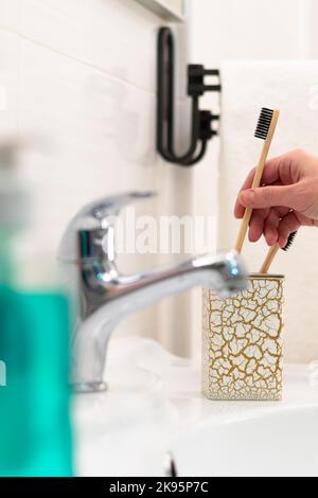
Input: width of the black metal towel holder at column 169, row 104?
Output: approx. 7.5 centimeters
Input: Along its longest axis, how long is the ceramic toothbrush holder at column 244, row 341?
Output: approx. 11.0 centimeters
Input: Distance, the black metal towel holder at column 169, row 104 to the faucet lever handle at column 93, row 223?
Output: approx. 51.4 centimeters
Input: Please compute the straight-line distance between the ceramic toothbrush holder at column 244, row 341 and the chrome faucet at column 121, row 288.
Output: approx. 21.0 centimeters
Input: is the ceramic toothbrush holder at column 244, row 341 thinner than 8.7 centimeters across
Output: yes
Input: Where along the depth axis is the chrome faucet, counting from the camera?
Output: approx. 78.6 centimeters
